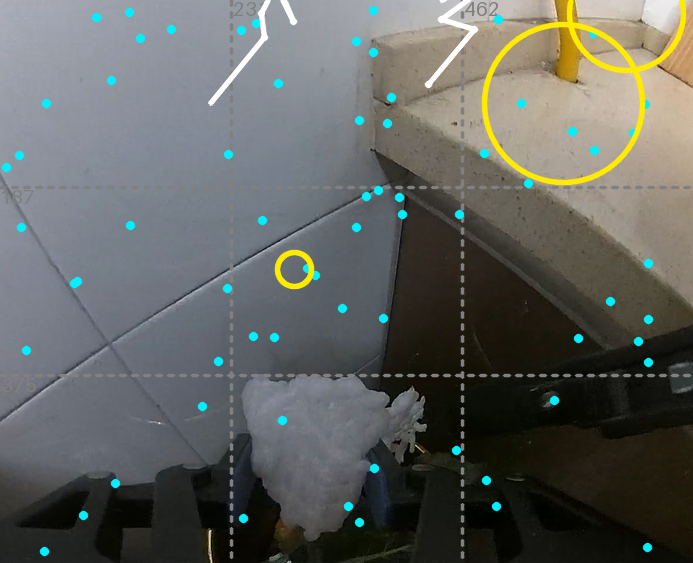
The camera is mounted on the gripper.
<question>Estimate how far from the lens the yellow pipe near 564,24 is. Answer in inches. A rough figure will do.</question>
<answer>about 11 inches</answer>
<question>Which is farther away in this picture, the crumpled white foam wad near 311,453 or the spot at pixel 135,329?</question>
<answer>the spot at pixel 135,329</answer>
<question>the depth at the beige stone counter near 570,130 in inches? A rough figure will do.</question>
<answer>about 10 inches</answer>
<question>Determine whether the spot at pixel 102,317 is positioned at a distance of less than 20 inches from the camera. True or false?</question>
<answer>true</answer>
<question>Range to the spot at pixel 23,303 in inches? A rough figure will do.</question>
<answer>about 7 inches</answer>
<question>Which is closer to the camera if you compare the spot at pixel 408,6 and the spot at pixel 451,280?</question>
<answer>the spot at pixel 408,6</answer>
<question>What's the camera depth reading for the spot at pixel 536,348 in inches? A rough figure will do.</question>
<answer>about 11 inches</answer>
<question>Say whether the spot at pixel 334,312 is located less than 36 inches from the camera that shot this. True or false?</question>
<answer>true</answer>
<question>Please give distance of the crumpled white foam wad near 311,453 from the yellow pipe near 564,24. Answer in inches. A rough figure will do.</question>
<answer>about 14 inches</answer>
